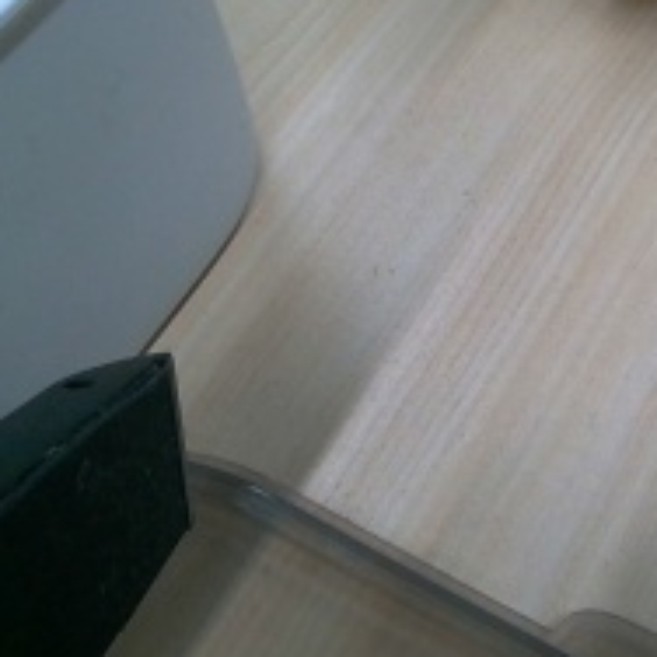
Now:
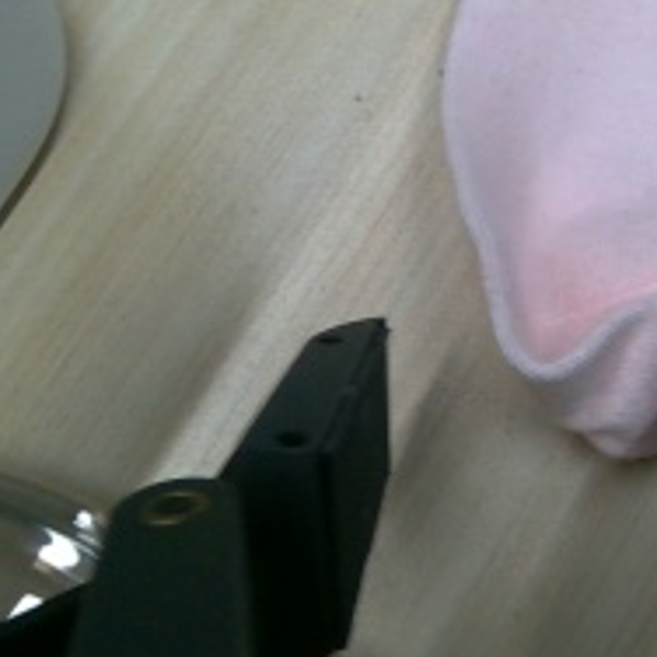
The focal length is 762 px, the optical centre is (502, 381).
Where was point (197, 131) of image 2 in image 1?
[348, 215]
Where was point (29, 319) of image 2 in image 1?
[223, 349]
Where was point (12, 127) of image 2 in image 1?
[218, 210]
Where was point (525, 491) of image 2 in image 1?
[607, 469]
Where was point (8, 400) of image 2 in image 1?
[207, 407]
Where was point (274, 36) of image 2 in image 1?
[403, 150]
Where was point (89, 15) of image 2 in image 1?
[266, 136]
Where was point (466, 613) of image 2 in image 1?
[566, 561]
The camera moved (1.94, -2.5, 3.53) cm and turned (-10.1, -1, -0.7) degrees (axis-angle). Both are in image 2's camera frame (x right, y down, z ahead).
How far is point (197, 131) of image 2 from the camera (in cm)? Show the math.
Same point in image 1: (348, 215)
Lens distortion: small
Corrected for the turn = (348, 215) rotated by (10.1, 1, 0.7) degrees = (356, 66)
Shift in x = 356 − 197 = 159 px
Pixels from centre = 356 − 502 = -146 px
Depth = (focal length × move right − pixels from centre × move ahead) ÷ shift = (762 × 1.94 − (-146) × 3.53) ÷ 159 = (1478.28 − (-515.38)) ÷ 159 = 1993.66 ÷ 159 = 12.5 cm
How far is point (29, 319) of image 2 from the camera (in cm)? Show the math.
Same point in image 1: (223, 349)
Lens distortion: small
Corrected for the turn = (223, 349) rotated by (10.1, 1, 0.7) degrees = (233, 209)
Shift in x = 233 − 29 = 204 px
Pixels from centre = 233 − 502 = -269 px
Depth = (focal length × move right − pixels from centre × move ahead) ÷ shift = (762 × 1.94 − (-269) × 3.53) ÷ 204 = (1478.28 − (-949.57)) ÷ 204 = 2427.85 ÷ 204 = 11.9 cm
